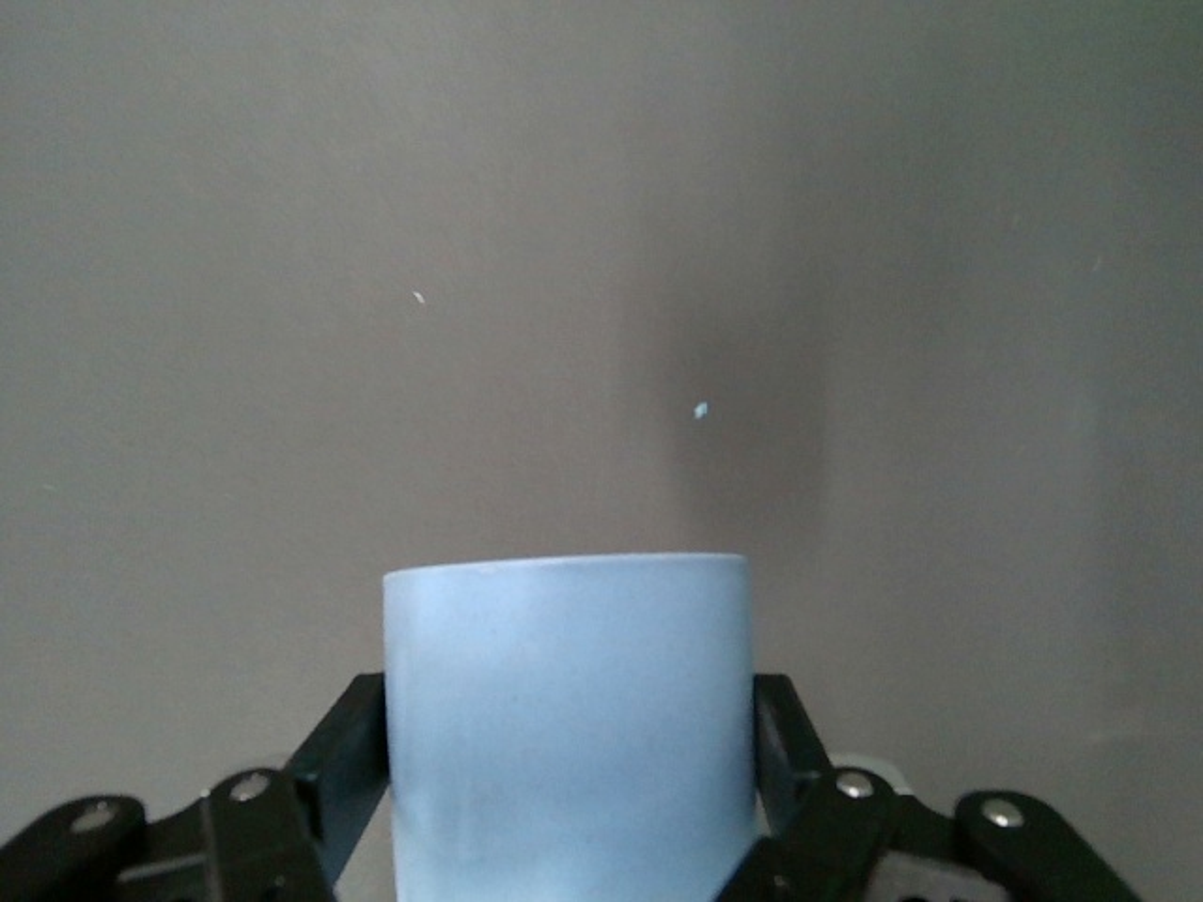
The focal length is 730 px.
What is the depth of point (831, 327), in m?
0.366
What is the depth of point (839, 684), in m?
0.359
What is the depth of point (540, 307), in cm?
36.3
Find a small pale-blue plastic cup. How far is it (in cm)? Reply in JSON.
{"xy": [570, 694], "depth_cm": 11.3}
